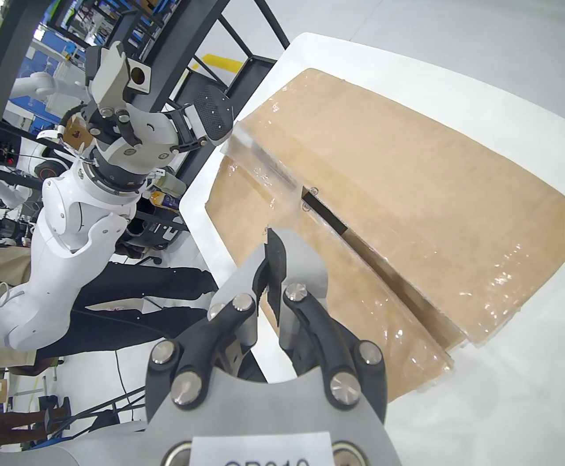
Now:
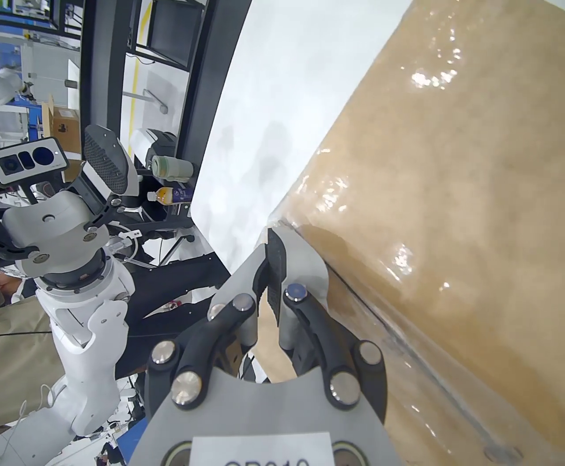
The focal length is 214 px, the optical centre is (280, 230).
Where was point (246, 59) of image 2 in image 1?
[249, 114]
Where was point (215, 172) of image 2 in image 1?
[209, 176]
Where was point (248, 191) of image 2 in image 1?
hidden
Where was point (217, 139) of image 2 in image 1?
[217, 156]
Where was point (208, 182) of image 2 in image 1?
[201, 183]
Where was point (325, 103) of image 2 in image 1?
hidden
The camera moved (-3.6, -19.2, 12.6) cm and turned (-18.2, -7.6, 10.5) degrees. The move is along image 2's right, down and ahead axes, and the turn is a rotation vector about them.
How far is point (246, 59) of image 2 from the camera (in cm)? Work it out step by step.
In image 1: (249, 114)
Lens distortion: too large to triangulate
Depth: about 33.9 cm
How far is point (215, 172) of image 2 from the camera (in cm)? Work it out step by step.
In image 1: (209, 176)
Lens distortion: small
With the camera's turn undone = (209, 176) rotated by (18.2, 7.6, -10.5) degrees = (216, 112)
Disparity in y = 112 - 172 = -60 px
Pixels from centre = 112 - 230 = -118 px
Depth = (focal length * move down - pixels from centre * move ahead) / disparity = (214 * (-19.2) - (-118) * 12.6) / (-60) = (-4108.8 - (-1486.8)) / (-60) = -2622 / (-60) = 43.7 cm
